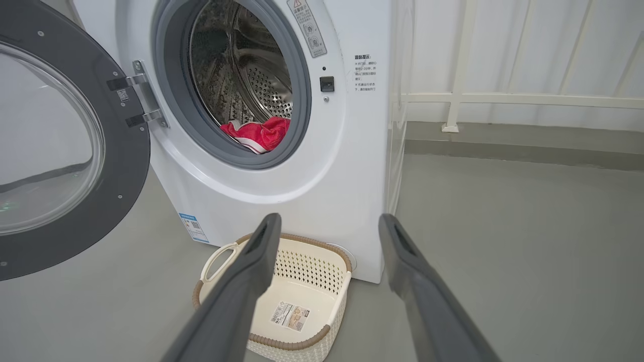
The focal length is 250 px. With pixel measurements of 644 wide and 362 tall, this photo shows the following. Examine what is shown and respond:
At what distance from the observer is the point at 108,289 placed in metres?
0.716

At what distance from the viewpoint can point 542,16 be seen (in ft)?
3.013

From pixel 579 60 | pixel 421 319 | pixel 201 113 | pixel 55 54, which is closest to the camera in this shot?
pixel 421 319

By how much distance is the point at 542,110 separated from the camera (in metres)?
1.138

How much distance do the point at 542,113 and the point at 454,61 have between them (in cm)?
50.3

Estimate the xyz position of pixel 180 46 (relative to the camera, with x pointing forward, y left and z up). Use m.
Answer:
(0.500, 0.289, 0.322)

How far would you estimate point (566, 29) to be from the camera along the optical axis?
907 mm

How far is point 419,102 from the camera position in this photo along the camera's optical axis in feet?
4.059

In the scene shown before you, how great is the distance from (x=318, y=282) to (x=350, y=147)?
0.370 metres

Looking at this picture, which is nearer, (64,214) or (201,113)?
(64,214)

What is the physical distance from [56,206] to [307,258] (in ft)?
1.643

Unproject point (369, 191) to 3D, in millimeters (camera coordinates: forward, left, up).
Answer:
(453, -90, 18)

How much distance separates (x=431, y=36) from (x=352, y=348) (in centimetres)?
130.9

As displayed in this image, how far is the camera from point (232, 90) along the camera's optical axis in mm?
810

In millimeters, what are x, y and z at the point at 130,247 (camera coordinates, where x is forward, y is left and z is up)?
(862, 671, -164)

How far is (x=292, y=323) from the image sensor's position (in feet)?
1.867

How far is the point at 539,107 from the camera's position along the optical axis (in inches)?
44.80

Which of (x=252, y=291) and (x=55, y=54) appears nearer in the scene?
(x=252, y=291)

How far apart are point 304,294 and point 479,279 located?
0.441 m

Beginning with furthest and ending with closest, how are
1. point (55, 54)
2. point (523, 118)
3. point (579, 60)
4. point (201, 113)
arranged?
point (523, 118), point (579, 60), point (201, 113), point (55, 54)

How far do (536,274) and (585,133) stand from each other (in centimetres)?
93.4

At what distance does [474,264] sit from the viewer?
0.641 m

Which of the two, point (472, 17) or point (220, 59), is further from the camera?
point (472, 17)
